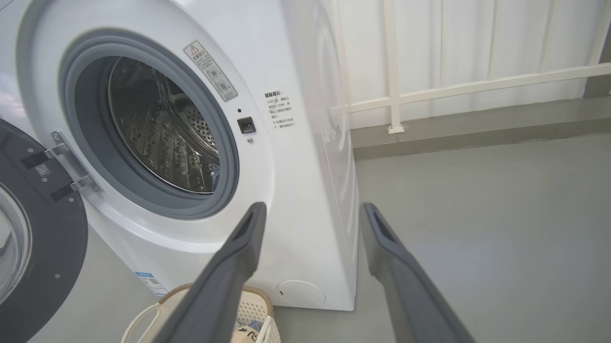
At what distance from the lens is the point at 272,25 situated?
0.238 m

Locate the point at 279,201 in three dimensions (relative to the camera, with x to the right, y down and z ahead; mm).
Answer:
(-38, 49, 366)

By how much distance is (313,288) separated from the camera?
1.556 ft

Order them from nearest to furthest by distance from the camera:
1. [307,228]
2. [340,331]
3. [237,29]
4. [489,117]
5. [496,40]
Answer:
[237,29], [307,228], [340,331], [496,40], [489,117]

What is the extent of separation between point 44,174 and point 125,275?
0.570 m

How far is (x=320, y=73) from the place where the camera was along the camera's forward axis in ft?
1.169

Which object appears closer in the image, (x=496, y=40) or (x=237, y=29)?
(x=237, y=29)

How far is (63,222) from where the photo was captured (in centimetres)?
41.4

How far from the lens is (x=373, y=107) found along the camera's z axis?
102.7cm

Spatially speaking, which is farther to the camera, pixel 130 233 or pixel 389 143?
pixel 389 143

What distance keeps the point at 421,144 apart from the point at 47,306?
46.68 inches

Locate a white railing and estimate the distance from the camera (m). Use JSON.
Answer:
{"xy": [478, 86], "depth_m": 0.914}

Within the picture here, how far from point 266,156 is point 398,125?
2.914 ft

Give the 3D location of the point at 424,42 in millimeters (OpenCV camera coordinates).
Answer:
(477, -506, 913)

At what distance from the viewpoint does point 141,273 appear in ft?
1.958

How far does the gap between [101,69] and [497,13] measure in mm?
1189

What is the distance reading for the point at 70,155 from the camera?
42.9 cm

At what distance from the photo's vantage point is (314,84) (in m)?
0.318
